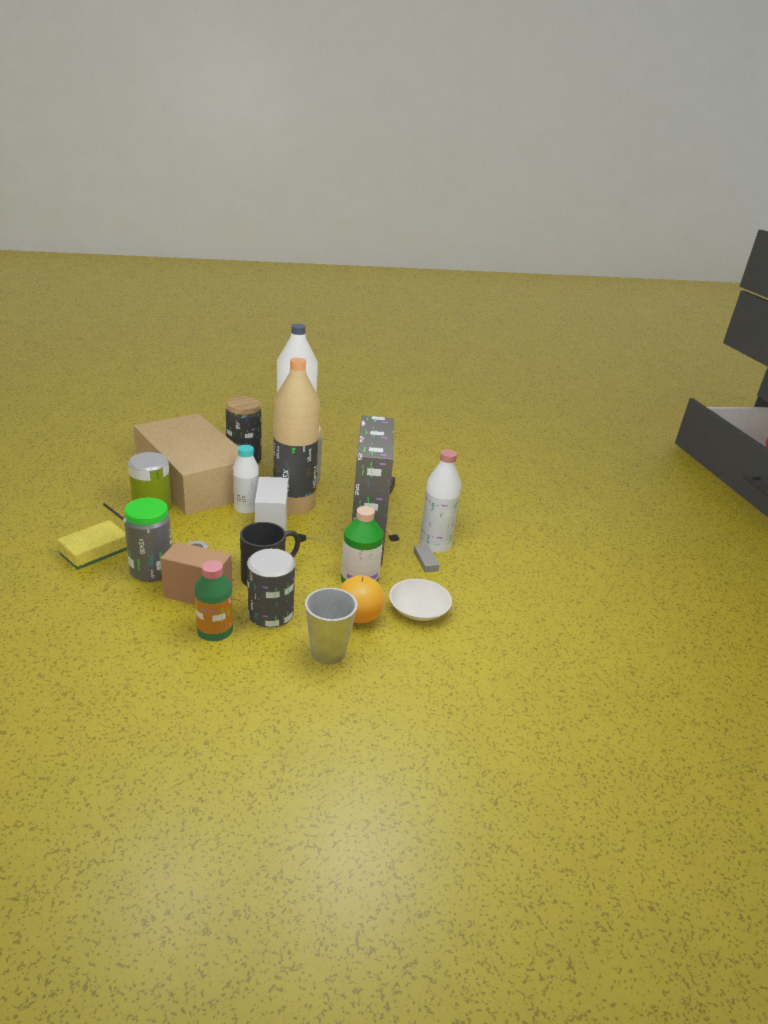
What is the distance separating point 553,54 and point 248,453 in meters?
2.832

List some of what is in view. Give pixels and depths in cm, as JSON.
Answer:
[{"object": "block", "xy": [426, 558], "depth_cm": 132.3}, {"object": "box", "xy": [192, 460], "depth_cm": 141.0}]

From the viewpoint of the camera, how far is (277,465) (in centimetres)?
139.9

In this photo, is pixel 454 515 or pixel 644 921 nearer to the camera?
pixel 644 921

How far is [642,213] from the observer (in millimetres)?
3639

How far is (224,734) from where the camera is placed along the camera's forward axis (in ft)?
3.114

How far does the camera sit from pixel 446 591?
122.4 cm

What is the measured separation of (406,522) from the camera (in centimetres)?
145.4

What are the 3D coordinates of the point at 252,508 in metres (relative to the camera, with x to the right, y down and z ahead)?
(-0.265, -0.007, 1.431)

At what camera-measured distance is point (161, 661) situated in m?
1.055

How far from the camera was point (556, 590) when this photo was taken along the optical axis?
1.297 m

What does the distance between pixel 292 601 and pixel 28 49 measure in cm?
283.6

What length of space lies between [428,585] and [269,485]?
0.369 metres

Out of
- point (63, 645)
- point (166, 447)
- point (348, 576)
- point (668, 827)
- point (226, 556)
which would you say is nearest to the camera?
point (668, 827)

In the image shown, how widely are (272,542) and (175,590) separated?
18.7 centimetres

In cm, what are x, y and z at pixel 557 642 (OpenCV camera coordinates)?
(28.7, 21.6, 117.2)

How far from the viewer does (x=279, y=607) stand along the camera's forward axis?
3.665 ft

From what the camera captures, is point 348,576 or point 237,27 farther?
point 237,27
